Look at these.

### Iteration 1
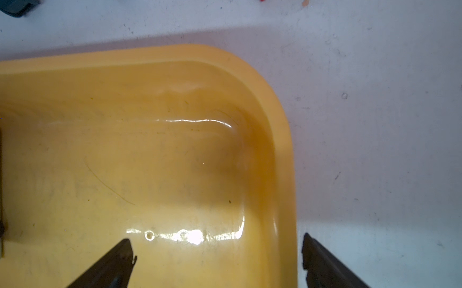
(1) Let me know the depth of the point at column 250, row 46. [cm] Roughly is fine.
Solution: 16 cm
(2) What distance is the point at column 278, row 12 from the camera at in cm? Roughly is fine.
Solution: 15 cm
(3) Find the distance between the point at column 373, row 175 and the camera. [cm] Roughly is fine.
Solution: 14 cm
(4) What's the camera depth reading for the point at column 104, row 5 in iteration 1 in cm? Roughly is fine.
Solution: 17 cm

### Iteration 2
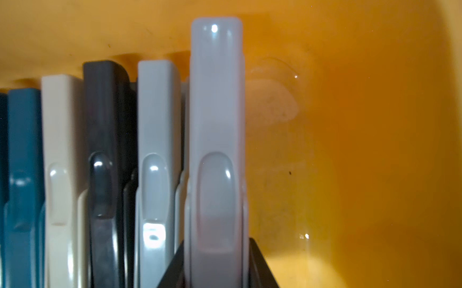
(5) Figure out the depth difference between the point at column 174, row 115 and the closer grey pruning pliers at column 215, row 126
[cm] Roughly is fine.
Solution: 3 cm
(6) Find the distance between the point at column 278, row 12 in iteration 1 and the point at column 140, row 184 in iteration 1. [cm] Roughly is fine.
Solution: 19 cm
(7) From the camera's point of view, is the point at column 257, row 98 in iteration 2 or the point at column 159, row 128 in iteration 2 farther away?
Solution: The point at column 257, row 98 in iteration 2
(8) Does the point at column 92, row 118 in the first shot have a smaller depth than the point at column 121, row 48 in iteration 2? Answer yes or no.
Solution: No
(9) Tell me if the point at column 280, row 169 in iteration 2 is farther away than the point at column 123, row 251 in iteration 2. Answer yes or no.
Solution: Yes
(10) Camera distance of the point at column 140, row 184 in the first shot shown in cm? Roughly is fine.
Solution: 16 cm
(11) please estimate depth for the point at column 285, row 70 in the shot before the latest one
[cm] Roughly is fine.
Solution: 15 cm
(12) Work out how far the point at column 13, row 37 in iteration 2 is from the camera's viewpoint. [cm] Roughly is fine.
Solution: 9 cm
